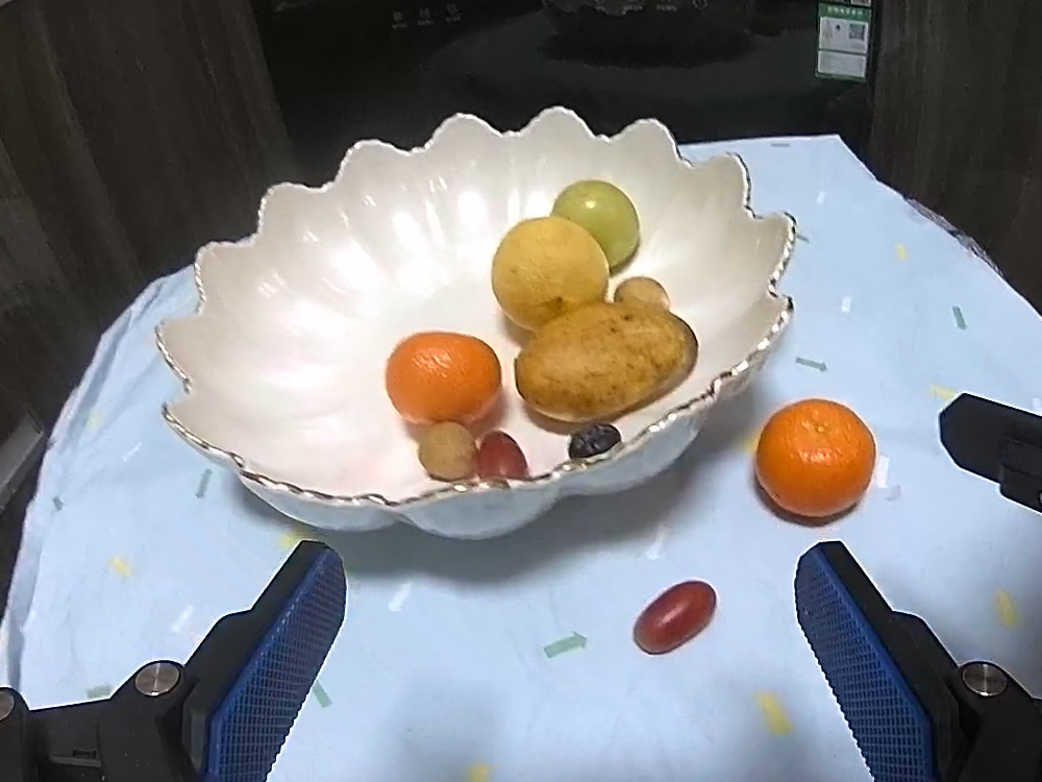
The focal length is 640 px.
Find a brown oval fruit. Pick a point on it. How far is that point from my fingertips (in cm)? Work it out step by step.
Where the fingertips would meet: pixel (567, 541), depth ≈ 13.1 cm
Brown oval fruit: pixel (605, 362), depth ≈ 24.6 cm
Forward = object depth − fingertip depth = 24.6 − 13.1 = 11.5 cm
Right of the fingertips ≈ 1.5 cm
Down from the fingertips ≈ -4.0 cm
Distance = √(forward² + right² + down²) = √(11.5² + 1.5² + (-4.0)²) = 12.3 cm
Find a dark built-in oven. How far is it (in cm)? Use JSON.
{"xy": [566, 20], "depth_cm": 48.4}
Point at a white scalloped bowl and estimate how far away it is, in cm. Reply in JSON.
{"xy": [287, 314], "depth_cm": 31.1}
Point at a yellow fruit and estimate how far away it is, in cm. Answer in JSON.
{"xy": [548, 274], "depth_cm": 27.2}
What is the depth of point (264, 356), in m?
0.288
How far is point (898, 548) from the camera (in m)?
0.208
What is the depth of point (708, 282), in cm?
29.7
